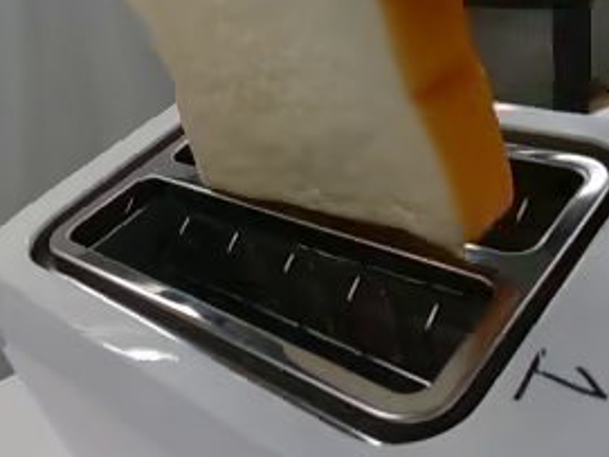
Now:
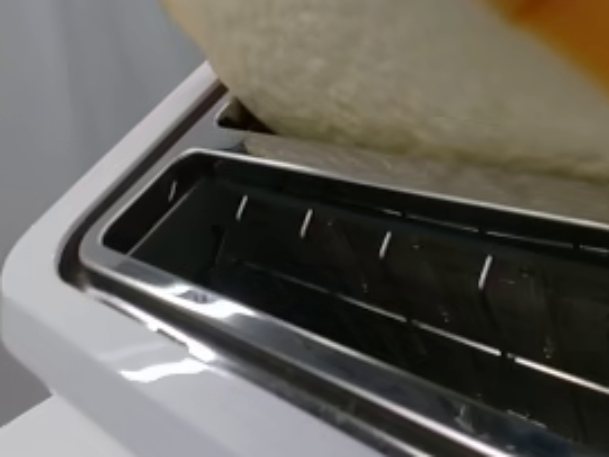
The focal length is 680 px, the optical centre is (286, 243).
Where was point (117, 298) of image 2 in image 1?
[78, 281]
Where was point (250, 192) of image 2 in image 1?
[192, 214]
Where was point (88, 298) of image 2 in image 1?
[54, 276]
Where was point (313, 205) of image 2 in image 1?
[239, 229]
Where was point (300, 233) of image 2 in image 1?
[227, 249]
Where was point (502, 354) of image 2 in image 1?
[363, 355]
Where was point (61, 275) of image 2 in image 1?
[33, 258]
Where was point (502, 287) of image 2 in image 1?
[366, 305]
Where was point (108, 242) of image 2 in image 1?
[75, 237]
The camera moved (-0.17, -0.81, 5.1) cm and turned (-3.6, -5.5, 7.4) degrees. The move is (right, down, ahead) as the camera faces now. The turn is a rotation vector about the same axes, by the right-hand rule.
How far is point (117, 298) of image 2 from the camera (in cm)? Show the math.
Match in image 1: (78, 281)
Lens distortion: small
Corrected for the turn = (78, 281) rotated by (3.6, 5.5, -7.4) degrees = (152, 260)
Disparity in y = 260 - 298 = -38 px
Pixels from centre = 260 - 243 = 17 px
Depth = (focal length × move down - pixels from centre × move ahead) / disparity = (680 × (-0.81) - 17 × 5.1) / (-38) = (-550.8 - 86.7) / (-38) = -637.5 / (-38) = 16.8 cm
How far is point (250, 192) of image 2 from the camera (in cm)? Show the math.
Match in image 1: (192, 214)
Lens distortion: small
Corrected for the turn = (192, 214) rotated by (3.6, 5.5, -7.4) degrees = (252, 180)
Disparity in y = 180 - 192 = -12 px
Pixels from centre = 180 - 243 = -63 px
Depth = (focal length × move down - pixels from centre × move ahead) / disparity = (680 × (-0.81) - (-63) × 5.1) / (-12) = (-550.8 - (-321.3)) / (-12) = -229.5 / (-12) = 19.1 cm
